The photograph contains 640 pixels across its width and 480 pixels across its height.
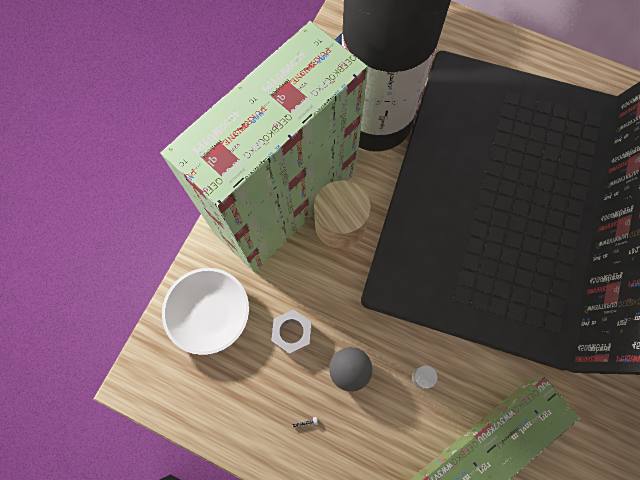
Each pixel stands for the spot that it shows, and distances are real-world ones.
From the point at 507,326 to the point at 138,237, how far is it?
0.928 meters

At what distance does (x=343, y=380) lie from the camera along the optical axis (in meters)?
0.504

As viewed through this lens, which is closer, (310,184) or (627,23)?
(310,184)

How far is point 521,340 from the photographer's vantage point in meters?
0.539

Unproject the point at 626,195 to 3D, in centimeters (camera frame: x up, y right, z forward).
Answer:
(4.5, 31.3, 54.0)

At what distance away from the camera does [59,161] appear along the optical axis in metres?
1.292

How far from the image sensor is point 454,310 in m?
0.549

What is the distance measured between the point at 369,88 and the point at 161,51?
1055 mm

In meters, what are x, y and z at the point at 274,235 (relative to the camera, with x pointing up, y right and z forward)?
(0.005, -0.046, 0.535)

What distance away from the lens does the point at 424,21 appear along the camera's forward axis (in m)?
0.411

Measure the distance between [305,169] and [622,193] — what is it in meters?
0.335

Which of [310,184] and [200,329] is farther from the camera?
[200,329]

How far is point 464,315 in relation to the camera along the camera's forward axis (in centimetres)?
54.7

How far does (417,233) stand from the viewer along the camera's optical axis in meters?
0.574

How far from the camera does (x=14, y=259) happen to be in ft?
4.003

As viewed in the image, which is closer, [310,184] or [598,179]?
[310,184]

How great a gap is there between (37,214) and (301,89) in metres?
1.069
